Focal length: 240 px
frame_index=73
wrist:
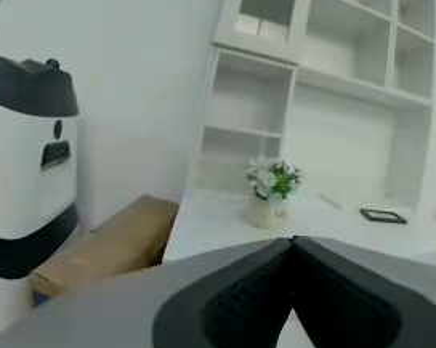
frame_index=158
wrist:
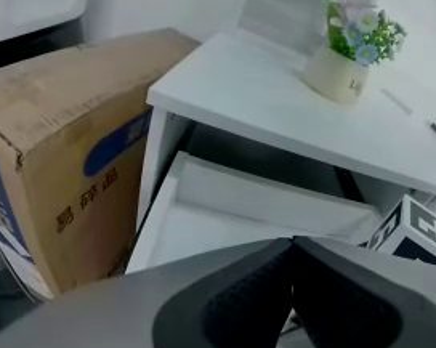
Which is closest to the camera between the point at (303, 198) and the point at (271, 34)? The point at (303, 198)
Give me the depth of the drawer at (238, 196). 14.3 inches
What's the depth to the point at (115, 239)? 22.6 inches
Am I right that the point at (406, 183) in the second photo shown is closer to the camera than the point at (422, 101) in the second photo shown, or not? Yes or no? Yes
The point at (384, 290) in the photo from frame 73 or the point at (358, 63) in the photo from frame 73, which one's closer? The point at (384, 290) in the photo from frame 73
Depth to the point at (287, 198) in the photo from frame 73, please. 27.1 inches
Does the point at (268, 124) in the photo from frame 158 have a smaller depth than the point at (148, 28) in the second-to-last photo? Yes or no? Yes
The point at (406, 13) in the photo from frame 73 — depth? 33.5 inches
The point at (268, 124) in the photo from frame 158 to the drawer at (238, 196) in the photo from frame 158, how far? 6.3 inches
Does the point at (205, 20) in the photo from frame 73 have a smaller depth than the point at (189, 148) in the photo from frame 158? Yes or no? No
